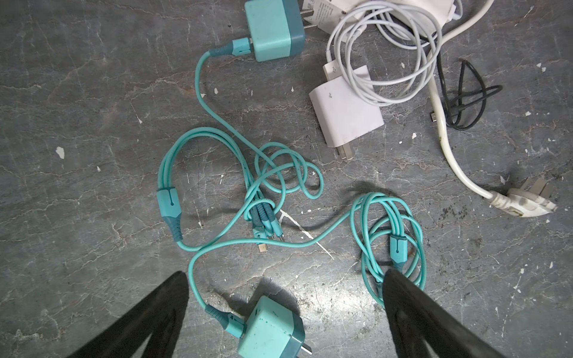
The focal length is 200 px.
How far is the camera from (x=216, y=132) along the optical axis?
0.182 m

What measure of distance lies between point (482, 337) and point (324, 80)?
302 mm

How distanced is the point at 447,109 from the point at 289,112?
152 millimetres

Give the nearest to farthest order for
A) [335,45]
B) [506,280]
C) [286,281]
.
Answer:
[335,45]
[286,281]
[506,280]

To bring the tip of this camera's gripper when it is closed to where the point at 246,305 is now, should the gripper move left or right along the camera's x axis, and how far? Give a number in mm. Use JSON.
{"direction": "left", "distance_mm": 38}

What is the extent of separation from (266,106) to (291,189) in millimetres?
79

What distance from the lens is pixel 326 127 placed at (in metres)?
0.176

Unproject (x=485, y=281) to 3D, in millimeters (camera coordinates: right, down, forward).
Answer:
(212, 110, 213)

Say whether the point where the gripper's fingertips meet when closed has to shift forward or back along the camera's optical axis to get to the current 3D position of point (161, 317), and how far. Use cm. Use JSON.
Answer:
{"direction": "back", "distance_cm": 1.9}

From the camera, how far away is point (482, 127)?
215 mm

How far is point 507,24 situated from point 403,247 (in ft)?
0.843

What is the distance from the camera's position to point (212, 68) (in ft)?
0.626

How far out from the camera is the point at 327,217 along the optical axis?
0.199 meters

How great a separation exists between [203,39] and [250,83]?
5.8 centimetres

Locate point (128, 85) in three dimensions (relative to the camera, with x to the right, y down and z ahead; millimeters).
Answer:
(-145, -74, 184)

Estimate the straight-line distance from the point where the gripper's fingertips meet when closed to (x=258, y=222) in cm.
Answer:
8.7

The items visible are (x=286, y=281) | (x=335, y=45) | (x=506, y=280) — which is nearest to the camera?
(x=335, y=45)

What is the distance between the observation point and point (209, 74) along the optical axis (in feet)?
0.625

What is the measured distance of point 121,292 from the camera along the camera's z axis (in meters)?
0.180

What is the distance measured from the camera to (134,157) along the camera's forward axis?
0.183 meters

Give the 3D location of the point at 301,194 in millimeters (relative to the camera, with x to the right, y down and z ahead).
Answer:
(15, 22, 197)

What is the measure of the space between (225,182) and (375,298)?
0.554ft

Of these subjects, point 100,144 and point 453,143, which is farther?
point 453,143

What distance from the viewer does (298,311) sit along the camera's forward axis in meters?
0.194

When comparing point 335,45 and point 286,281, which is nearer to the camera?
point 335,45

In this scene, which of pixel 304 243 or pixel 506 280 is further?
pixel 506 280

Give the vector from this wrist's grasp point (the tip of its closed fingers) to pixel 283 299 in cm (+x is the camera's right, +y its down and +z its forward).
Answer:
(-0.3, 6.6, 9.8)
